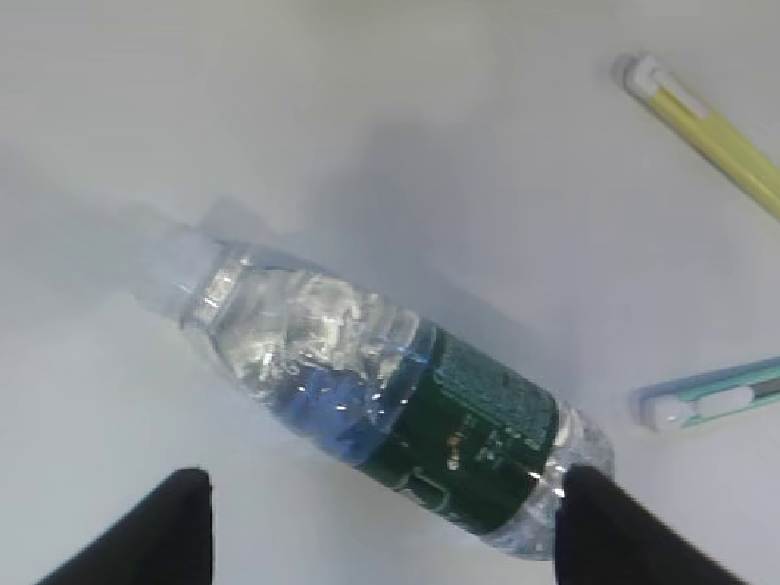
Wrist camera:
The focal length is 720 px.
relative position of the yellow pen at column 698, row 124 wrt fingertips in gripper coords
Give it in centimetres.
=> Along the gripper's own axes, the yellow pen at column 698, row 124 is offset from the fingertips by 13.6 centimeters to the right, 4.2 centimeters up and 22.5 centimeters forward.
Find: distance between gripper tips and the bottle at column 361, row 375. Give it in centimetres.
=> Straight-line range from the fingertips to the bottle at column 361, row 375: 12.2 centimeters.
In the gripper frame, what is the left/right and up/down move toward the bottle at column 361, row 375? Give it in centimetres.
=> In the gripper frame, pointing the fingers straight at the bottle at column 361, row 375 calls for a shift of 0.7 centimeters to the left and 2.8 centimeters down.
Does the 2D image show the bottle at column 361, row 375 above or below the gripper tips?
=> The bottle at column 361, row 375 appears above the gripper tips in the 2D image.
